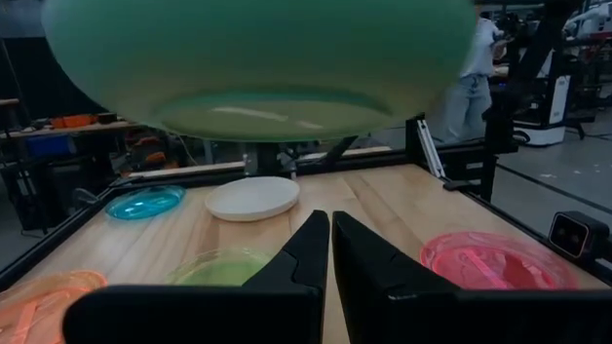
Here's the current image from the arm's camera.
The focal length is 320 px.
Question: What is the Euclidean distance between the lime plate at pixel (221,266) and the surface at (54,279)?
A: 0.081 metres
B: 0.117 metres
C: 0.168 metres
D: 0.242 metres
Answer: D

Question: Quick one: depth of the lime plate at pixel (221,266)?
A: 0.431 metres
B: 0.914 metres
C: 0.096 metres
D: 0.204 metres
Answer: A

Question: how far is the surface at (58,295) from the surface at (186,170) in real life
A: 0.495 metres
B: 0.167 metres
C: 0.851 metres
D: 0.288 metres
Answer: A

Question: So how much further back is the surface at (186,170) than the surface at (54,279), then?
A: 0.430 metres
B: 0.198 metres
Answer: A

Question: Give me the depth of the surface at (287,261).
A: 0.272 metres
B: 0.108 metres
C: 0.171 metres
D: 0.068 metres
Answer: D

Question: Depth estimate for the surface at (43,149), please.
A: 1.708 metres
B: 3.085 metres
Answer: B

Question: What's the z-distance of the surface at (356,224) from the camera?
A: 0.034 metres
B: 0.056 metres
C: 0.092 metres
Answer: C

